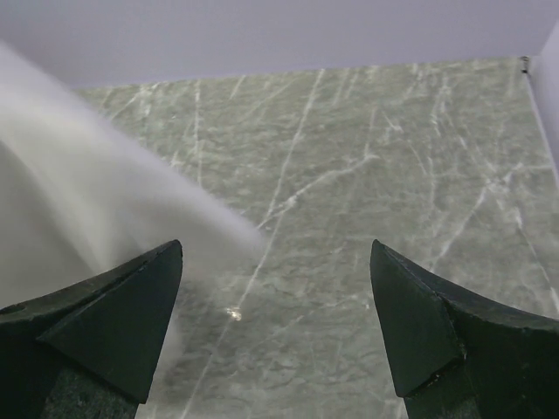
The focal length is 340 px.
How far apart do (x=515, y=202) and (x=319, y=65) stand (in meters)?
0.393

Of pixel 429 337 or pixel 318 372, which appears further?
pixel 318 372

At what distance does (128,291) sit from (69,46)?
717 millimetres

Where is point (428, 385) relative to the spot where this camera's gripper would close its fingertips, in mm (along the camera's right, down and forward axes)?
(42, 27, -61)

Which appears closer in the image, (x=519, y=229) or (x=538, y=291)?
(x=538, y=291)

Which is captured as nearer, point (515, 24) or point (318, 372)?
point (318, 372)

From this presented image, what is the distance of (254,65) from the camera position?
63.8cm

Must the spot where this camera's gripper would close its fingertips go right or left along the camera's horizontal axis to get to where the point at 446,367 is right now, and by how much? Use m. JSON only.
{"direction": "right", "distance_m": 0.042}

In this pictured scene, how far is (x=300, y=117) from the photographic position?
586 mm

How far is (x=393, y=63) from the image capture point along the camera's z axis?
0.607 meters

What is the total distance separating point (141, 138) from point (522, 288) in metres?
0.638

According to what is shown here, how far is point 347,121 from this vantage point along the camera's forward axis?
567mm

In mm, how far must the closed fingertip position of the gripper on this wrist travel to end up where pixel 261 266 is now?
339

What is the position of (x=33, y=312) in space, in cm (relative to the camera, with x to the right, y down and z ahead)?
(-5.5, 2.3, 7.4)

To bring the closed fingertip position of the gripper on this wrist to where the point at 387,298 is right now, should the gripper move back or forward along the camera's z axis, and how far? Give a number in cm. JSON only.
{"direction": "back", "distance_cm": 2.7}

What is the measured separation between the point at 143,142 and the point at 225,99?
0.169m

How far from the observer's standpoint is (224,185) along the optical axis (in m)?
0.550

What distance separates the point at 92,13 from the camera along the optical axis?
1.861ft

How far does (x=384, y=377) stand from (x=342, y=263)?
5.74 inches

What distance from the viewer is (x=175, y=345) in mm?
452

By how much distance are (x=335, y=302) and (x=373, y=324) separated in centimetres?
5.3

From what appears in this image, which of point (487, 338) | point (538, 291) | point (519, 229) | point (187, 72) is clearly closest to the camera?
point (487, 338)

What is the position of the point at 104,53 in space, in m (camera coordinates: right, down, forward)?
(-0.343, -0.291, 0.639)

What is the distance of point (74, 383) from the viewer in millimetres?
76

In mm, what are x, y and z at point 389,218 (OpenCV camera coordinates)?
(146, 15, 482)

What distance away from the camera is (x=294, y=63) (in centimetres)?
62.7

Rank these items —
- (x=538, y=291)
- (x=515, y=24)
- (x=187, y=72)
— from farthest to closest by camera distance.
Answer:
1. (x=187, y=72)
2. (x=515, y=24)
3. (x=538, y=291)
